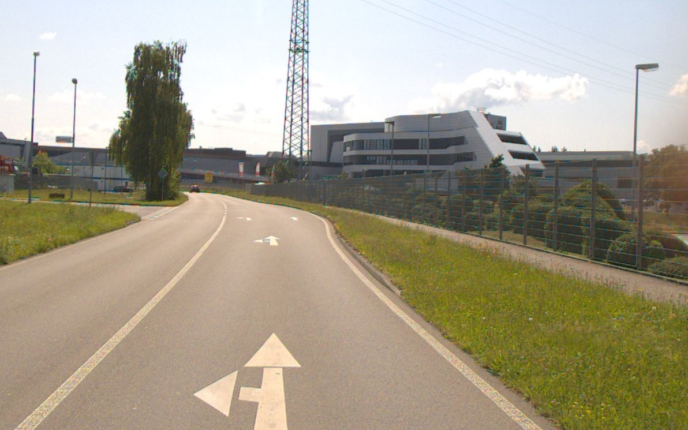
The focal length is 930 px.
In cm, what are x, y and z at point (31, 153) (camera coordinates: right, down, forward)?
(-1733, -324, 5100)

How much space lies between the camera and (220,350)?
29.3 ft

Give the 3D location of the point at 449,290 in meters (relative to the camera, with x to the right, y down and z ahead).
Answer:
(1.49, 1.01, 13.25)

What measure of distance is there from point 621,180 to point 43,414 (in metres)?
14.8

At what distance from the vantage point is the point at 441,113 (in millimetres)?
69153

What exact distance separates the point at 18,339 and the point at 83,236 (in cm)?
1777

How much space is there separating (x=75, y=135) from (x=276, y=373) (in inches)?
2383

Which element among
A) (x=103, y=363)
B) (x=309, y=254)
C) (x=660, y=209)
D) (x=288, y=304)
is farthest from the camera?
(x=309, y=254)

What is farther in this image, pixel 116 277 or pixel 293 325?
pixel 116 277

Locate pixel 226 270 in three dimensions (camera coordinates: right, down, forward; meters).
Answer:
(-2.20, 1.00, 17.37)

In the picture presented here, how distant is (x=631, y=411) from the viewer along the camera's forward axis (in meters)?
6.10

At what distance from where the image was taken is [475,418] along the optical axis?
21.4ft

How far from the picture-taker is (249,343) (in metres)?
9.38

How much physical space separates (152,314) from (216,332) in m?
1.61

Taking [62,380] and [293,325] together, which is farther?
[293,325]

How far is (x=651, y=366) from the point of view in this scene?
762 cm

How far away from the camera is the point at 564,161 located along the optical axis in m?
22.3

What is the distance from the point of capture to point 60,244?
2343cm

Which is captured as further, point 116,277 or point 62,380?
point 116,277

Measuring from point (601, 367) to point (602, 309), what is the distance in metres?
3.86

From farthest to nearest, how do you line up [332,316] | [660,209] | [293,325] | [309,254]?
1. [309,254]
2. [660,209]
3. [332,316]
4. [293,325]

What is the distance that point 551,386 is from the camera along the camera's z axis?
661cm

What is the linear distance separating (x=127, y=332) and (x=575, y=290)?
6501 millimetres
